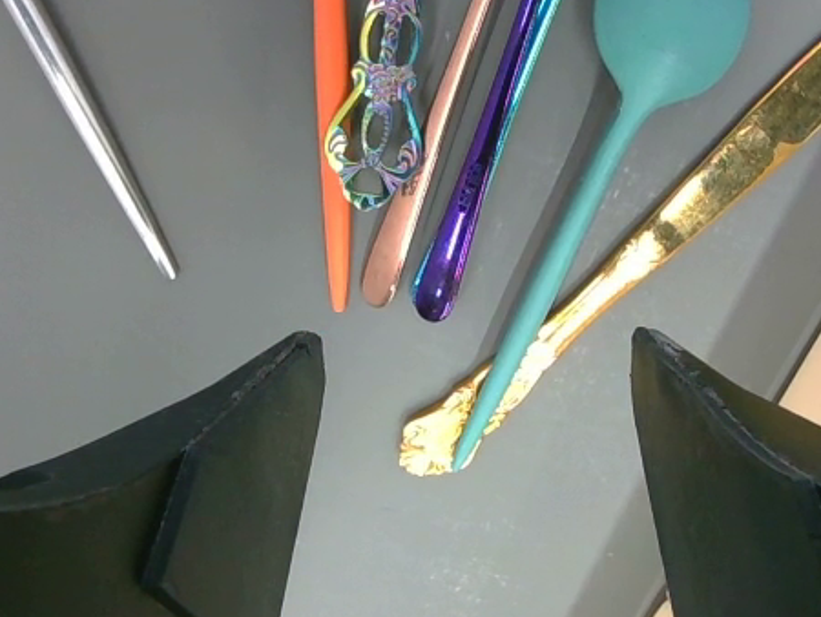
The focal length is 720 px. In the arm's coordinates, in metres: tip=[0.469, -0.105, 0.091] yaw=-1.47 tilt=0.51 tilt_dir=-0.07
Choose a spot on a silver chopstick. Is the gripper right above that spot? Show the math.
Silver chopstick: at (41, 44)
Spot straight below the gripper: (455, 245)
Gap right in the picture ≈ -0.105 m
Gap up in the picture ≈ 0.058 m
Picture right, in the arm's axes = (cos(yaw), sin(yaw)) = (cos(-1.47), sin(-1.47)) = (0.101, -0.995)
Picture up, in the arm's axes = (-sin(yaw), cos(yaw)) = (0.995, 0.101)
Move = gap right × picture right + gap up × picture up = -0.105 × (0.101, -0.995) + 0.058 × (0.995, 0.101) = (0.047, 0.110) m
Target = tip + move = (0.469, -0.105) + (0.047, 0.110) = (0.516, 0.005) m
Distance to move = √(0.047² + 0.110²) = 0.120 m
Lined up (within 0.02 m)? 0.120 ≥ 0.02, so no
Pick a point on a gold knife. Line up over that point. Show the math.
Gold knife: at (789, 108)
Spot straight below the gripper: (455, 245)
Gap right in the picture ≈ 0.094 m
Gap up in the picture ≈ 0.038 m
Picture right, in the arm's axes = (cos(yaw), sin(yaw)) = (cos(-1.47), sin(-1.47)) = (0.101, -0.995)
Picture up, in the arm's axes = (-sin(yaw), cos(yaw)) = (0.995, 0.101)
Move = gap right × picture right + gap up × picture up = 0.094 × (0.101, -0.995) + 0.038 × (0.995, 0.101) = (0.047, -0.090) m
Target = tip + move = (0.469, -0.105) + (0.047, -0.090) = (0.516, -0.195) m
Distance to move = √(0.047² + (-0.090)²) = 0.102 m
Lined up before moving (within 0.02 m)? 0.102 ≥ 0.02, so no
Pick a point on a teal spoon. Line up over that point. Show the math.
Teal spoon: at (670, 8)
Spot straight below the gripper: (455, 245)
Gap right in the picture ≈ 0.055 m
Gap up in the picture ≈ 0.065 m
Picture right, in the arm's axes = (cos(yaw), sin(yaw)) = (cos(-1.47), sin(-1.47)) = (0.101, -0.995)
Picture up, in the arm's axes = (-sin(yaw), cos(yaw)) = (0.995, 0.101)
Move = gap right × picture right + gap up × picture up = 0.055 × (0.101, -0.995) + 0.065 × (0.995, 0.101) = (0.070, -0.048) m
Target = tip + move = (0.469, -0.105) + (0.070, -0.048) = (0.539, -0.153) m
Distance to move = √(0.070² + (-0.048)²) = 0.085 m
Lined up before moving (within 0.02 m)? 0.085 ≥ 0.02, so no
